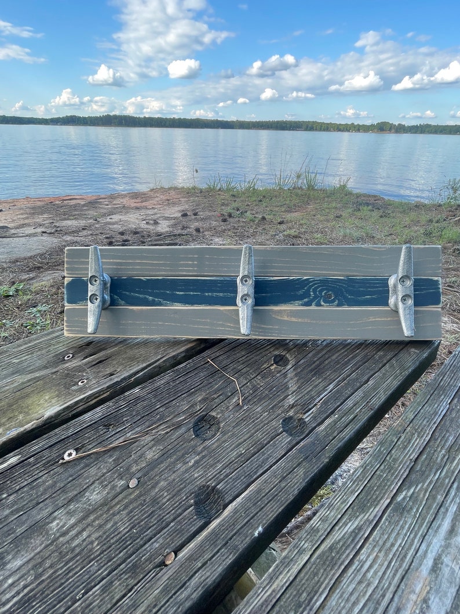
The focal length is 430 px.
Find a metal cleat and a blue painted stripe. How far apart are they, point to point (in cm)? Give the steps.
Metal cleat: at (404, 290), depth ≈ 53.8 cm
Blue painted stripe: at (264, 292), depth ≈ 56.5 cm
Offset in the image plane ≈ 17.1 cm
Depth offset = 56.5 - 53.8 = 2.7 cm
Straight-line distance = √(offset in the image plane² + depth offset²) = √(17.1² + 2.7²) = 17.3 cm
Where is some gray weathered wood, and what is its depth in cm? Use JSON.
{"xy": [261, 261], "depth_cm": 56.7}
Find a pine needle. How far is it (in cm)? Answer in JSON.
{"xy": [230, 377], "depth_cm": 51.8}
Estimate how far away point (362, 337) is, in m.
0.56
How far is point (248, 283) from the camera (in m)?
0.55
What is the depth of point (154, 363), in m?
0.55
